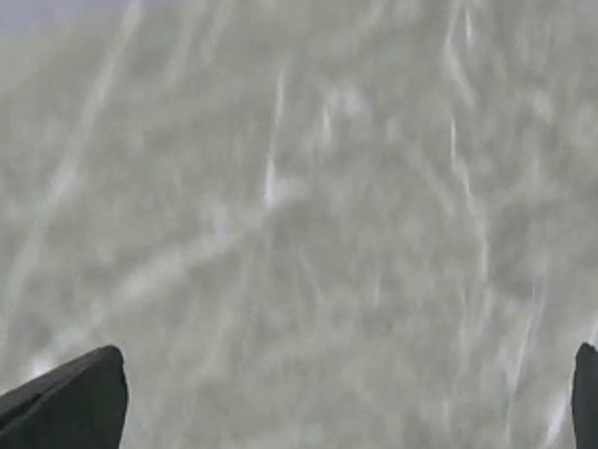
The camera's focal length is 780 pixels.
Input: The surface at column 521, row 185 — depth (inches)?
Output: about 14.3 inches
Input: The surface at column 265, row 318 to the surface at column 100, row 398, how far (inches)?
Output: about 8.1 inches
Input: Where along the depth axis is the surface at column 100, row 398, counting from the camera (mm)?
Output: about 140 millimeters
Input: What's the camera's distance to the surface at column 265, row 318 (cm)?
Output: about 34.5 centimeters
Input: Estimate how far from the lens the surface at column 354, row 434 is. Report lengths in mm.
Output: about 300 millimeters
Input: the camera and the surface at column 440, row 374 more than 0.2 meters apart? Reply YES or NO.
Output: YES
